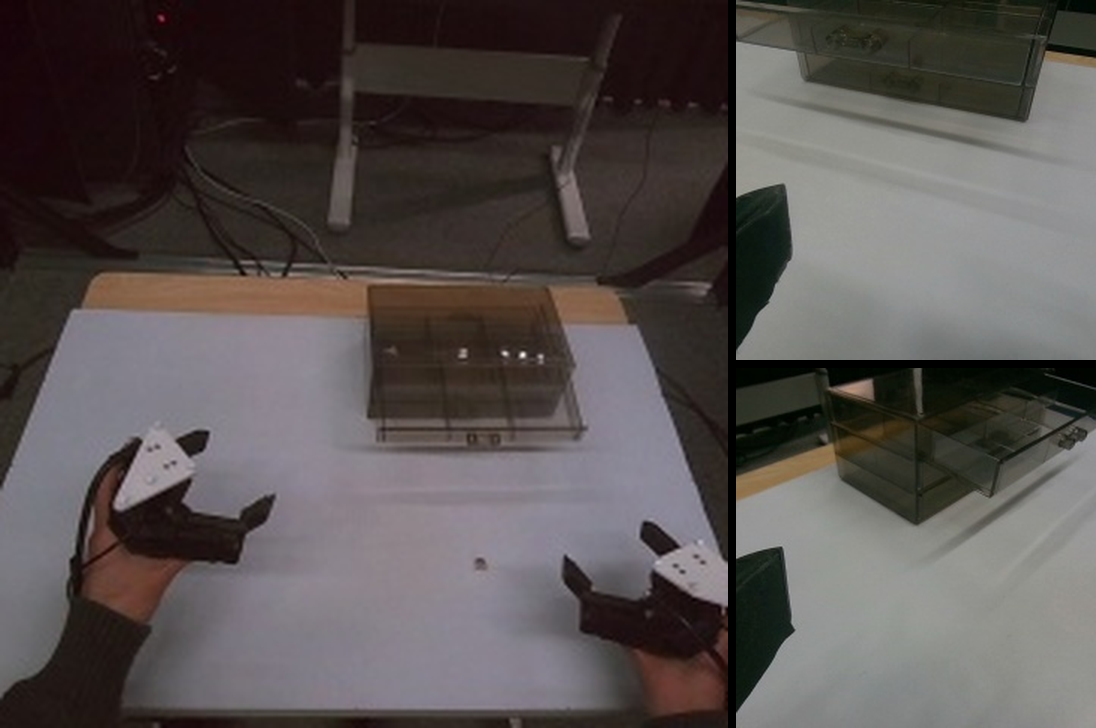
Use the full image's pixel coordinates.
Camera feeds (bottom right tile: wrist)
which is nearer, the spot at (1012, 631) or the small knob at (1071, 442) spot at (1012, 631)
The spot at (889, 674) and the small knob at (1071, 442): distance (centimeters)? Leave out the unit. 24.2
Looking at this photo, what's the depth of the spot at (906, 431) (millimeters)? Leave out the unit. 270
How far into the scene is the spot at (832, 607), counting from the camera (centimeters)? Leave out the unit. 24.9
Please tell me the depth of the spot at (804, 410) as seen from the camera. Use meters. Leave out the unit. 1.959
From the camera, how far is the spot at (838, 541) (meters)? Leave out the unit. 0.307
